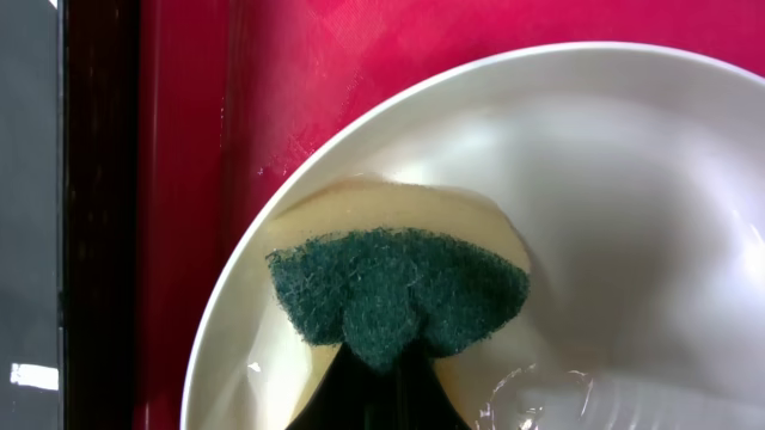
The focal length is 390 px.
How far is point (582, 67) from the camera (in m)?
0.089
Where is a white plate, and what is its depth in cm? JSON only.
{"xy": [601, 133], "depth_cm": 9.8}
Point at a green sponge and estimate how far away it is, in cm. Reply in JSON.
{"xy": [384, 288], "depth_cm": 8.2}
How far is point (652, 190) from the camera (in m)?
0.101
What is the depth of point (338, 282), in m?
0.083
